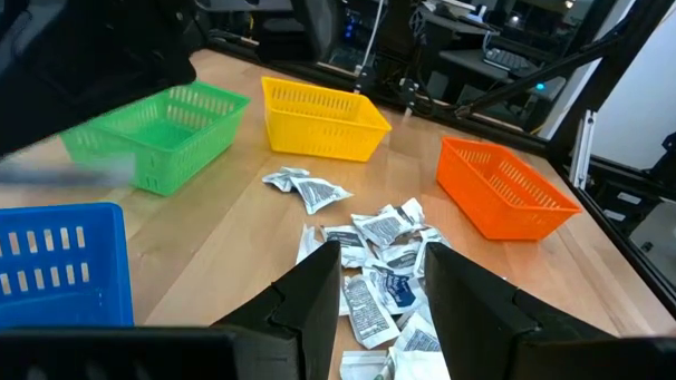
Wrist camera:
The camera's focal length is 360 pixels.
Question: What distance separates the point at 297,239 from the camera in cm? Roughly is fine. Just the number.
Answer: 31

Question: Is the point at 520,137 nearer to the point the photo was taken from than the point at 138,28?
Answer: no

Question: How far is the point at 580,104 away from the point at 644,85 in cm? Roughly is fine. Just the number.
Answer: 72

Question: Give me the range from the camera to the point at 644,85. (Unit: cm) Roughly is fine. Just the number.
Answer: 112

